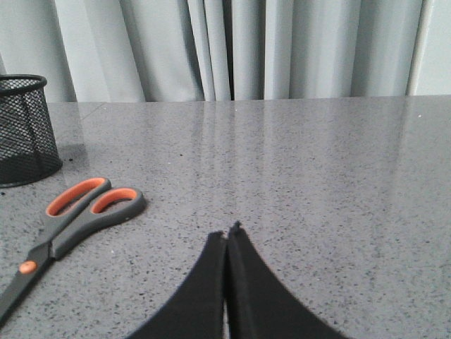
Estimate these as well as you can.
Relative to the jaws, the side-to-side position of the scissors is 12.1 centimetres to the left.
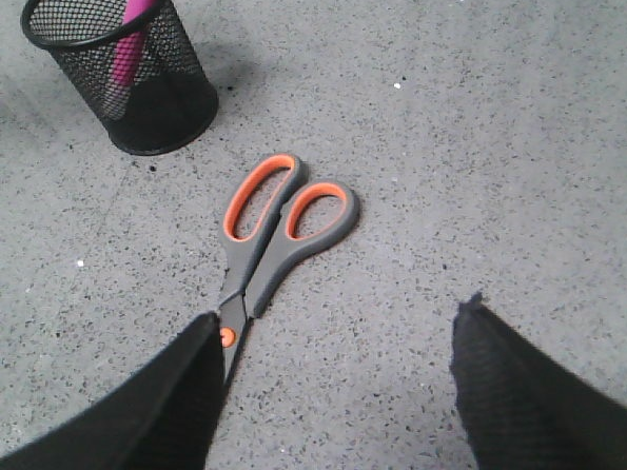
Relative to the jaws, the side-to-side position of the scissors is 4.3 centimetres to the left.
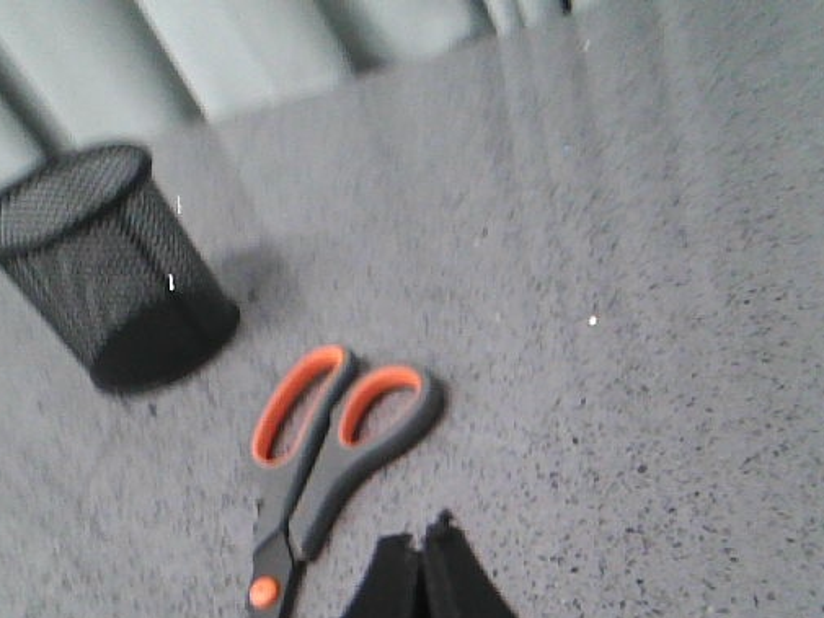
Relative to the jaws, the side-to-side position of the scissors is 4.2 centimetres to the left.
